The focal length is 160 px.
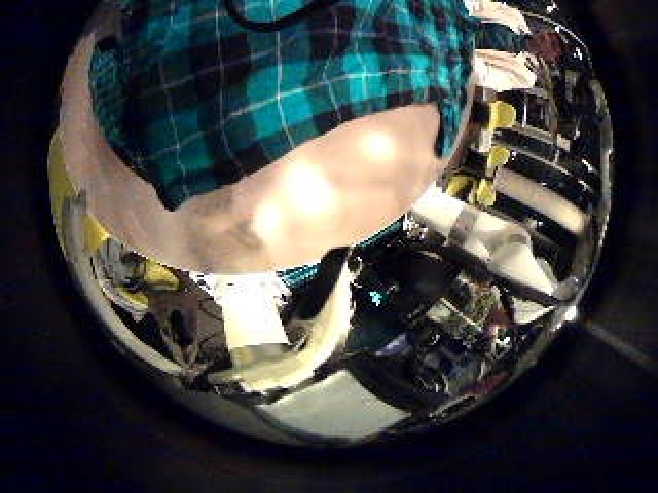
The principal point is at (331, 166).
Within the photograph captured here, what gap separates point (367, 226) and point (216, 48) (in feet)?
0.82

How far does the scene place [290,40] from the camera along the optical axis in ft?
0.27

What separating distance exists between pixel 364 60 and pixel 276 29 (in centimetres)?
8.5

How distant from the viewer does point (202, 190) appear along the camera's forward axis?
8.1 cm

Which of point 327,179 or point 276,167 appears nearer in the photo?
point 276,167

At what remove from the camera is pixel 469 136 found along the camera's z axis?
2194mm

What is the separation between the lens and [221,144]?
0.275 feet

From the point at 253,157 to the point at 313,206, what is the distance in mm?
82

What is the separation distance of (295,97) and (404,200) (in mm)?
222

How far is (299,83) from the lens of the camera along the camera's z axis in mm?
99

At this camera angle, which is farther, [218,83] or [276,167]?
[276,167]

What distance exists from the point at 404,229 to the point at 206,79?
0.48m

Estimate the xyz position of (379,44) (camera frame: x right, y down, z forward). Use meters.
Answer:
(0.049, -0.124, 0.128)

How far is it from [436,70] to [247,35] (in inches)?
9.26

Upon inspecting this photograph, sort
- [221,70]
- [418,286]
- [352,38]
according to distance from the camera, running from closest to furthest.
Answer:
[221,70]
[352,38]
[418,286]

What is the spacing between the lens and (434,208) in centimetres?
31.6

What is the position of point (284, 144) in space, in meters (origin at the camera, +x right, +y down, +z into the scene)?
(-0.032, -0.015, 0.104)

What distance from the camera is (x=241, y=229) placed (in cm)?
12.4

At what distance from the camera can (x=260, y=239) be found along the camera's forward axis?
136 mm

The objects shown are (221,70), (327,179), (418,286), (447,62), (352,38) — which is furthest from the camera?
(418,286)

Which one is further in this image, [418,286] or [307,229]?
[418,286]

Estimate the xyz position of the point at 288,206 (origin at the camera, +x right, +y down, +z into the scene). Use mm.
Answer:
(-40, 38, 141)

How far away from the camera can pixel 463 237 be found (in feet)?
0.81
